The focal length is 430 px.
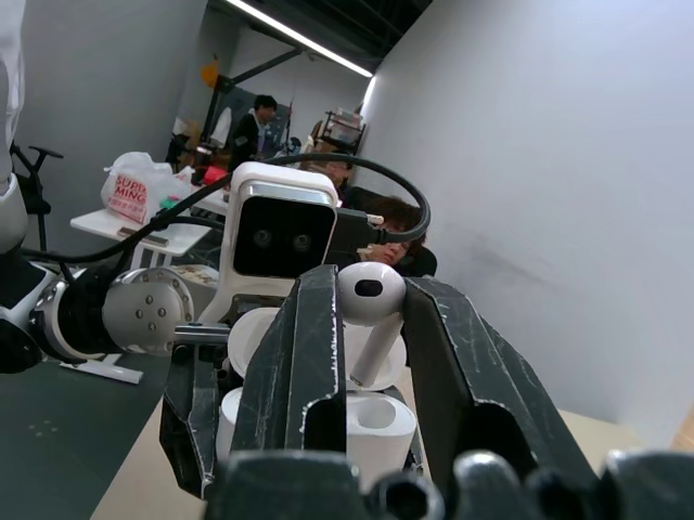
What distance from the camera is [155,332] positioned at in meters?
0.27

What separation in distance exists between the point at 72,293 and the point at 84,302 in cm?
1.2

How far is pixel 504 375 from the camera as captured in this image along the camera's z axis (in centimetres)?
6.3

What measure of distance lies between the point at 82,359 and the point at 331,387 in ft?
1.01

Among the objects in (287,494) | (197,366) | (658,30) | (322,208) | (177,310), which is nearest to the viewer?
(287,494)

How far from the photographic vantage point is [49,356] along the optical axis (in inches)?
11.71

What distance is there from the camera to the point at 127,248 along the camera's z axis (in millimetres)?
277

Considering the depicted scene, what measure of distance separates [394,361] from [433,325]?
6.6cm

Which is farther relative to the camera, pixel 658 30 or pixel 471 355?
pixel 658 30

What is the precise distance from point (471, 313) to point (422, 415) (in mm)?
22

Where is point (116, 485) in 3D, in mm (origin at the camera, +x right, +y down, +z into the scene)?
(-164, 162, 307)

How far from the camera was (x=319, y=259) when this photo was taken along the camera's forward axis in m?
0.18

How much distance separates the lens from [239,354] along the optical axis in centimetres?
14.6

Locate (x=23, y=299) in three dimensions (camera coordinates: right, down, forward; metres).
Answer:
(-0.209, 0.025, 0.277)

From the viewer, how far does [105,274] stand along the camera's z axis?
285 mm

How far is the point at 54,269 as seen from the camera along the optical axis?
30.8cm

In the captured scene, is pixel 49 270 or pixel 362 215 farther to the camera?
pixel 49 270

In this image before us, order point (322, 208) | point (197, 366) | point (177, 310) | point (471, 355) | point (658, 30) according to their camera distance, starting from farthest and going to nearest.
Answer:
point (658, 30) > point (177, 310) > point (322, 208) > point (197, 366) > point (471, 355)

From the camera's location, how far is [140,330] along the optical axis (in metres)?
0.28

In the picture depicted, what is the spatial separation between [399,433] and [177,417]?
0.204 feet

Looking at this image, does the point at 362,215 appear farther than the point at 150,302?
No

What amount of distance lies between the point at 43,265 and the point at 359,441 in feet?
0.97

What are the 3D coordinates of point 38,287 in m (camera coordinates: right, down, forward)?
(-0.205, 0.018, 0.287)
